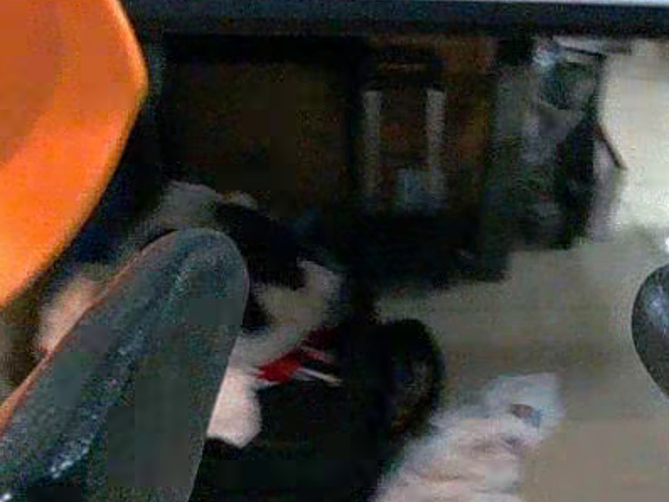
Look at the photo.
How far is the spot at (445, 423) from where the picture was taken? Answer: 42.1 in
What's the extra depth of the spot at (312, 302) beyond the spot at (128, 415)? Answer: 39.2 in
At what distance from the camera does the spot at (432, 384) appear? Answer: 41.2 in
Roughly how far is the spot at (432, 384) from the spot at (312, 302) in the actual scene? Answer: 8.8 in
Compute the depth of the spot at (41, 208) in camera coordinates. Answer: 11.2 in
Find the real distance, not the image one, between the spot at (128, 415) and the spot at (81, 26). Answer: 9.4 in
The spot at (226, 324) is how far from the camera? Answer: 3.9 in
